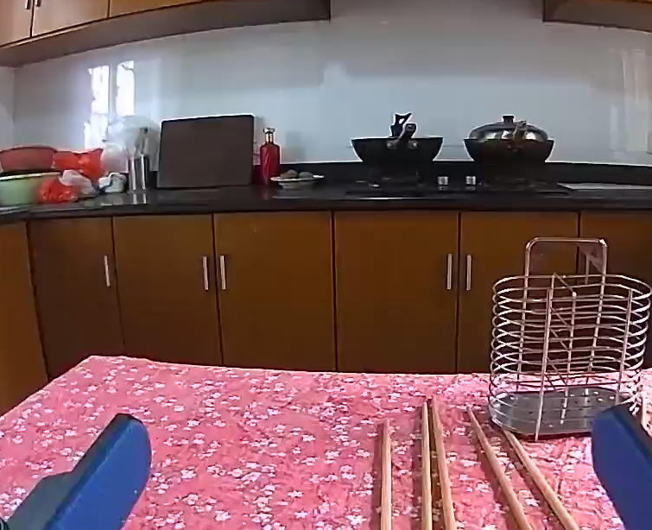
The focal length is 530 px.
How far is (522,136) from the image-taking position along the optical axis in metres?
1.655

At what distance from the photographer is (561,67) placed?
76.00 inches

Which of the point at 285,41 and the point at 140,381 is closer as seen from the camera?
the point at 140,381

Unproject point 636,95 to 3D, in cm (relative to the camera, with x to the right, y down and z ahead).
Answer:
(130.1, -72.5, 189.6)

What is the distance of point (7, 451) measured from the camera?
1.315 feet

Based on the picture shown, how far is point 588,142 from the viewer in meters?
1.967

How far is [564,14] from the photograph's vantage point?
178.0 cm

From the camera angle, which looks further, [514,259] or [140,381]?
[514,259]

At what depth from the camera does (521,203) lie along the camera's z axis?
1.513 metres

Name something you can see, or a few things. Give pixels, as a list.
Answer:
- empty wire holder (569, 362)

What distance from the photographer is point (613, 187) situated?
184.2 centimetres

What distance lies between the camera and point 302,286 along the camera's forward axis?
1.650 meters

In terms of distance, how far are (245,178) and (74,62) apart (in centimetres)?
109.8

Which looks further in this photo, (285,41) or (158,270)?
(285,41)

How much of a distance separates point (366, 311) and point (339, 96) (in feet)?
3.094

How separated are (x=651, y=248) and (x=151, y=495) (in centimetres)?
162.6

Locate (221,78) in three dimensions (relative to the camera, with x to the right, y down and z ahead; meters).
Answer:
(-0.455, -0.791, 2.148)

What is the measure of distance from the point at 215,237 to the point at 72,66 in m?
1.370
